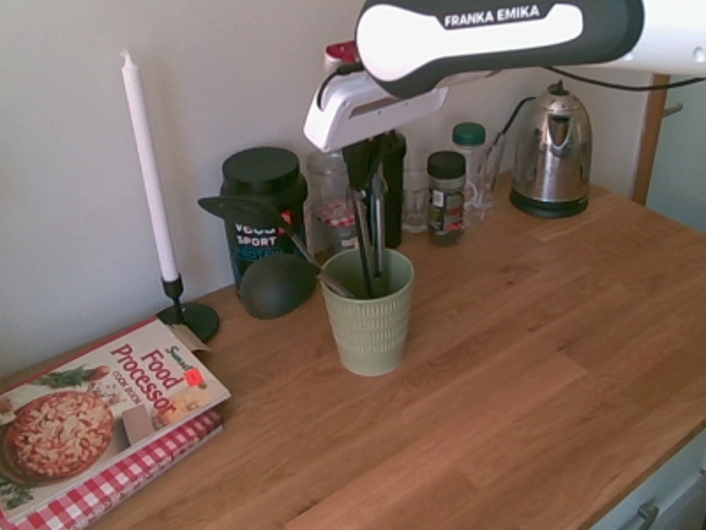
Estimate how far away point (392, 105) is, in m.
0.793
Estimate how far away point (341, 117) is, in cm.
73.8
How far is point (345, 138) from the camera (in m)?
0.768
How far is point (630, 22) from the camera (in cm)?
47.4
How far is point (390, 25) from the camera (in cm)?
58.1
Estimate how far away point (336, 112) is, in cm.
72.7
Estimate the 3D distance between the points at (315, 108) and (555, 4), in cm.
31.7
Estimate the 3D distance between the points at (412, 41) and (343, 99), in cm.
16.4
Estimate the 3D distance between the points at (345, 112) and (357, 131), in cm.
4.5
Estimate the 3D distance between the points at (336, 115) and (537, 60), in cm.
27.0
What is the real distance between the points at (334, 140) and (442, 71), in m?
0.215
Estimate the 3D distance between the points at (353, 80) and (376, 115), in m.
0.061
